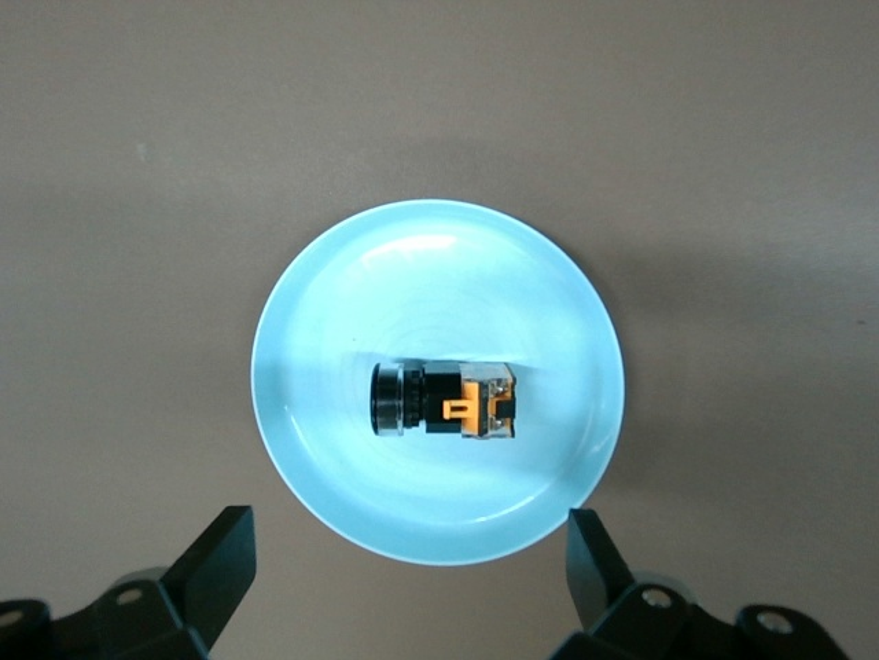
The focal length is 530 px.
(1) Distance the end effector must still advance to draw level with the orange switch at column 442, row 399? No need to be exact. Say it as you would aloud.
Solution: Three inches.
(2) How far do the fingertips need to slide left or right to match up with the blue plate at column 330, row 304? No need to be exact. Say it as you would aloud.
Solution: Left two inches.
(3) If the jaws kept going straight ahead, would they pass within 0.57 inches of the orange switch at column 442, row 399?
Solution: No.
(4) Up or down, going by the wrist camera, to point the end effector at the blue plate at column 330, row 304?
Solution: Up.
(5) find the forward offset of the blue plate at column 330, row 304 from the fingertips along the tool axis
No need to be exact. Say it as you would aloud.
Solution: Five inches.
